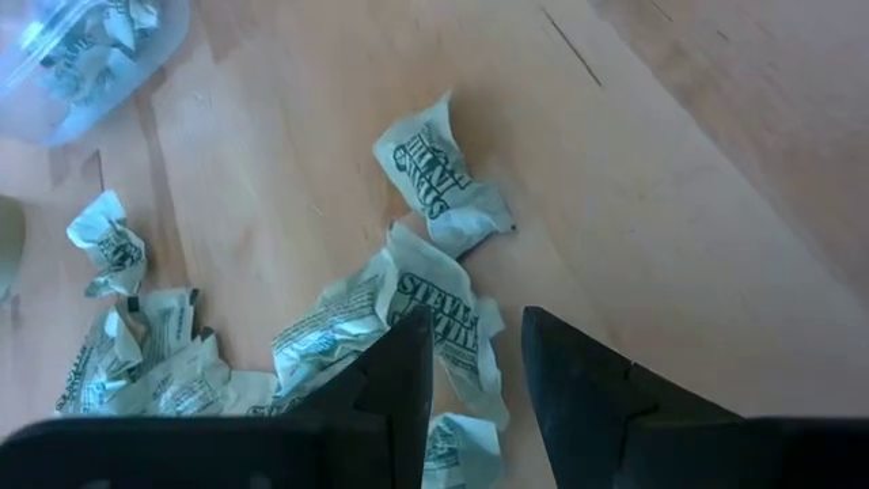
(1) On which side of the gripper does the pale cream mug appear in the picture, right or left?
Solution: Left.
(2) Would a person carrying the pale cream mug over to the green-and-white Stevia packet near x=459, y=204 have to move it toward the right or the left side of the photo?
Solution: Right.
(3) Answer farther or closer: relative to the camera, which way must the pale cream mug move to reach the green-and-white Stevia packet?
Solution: Closer.
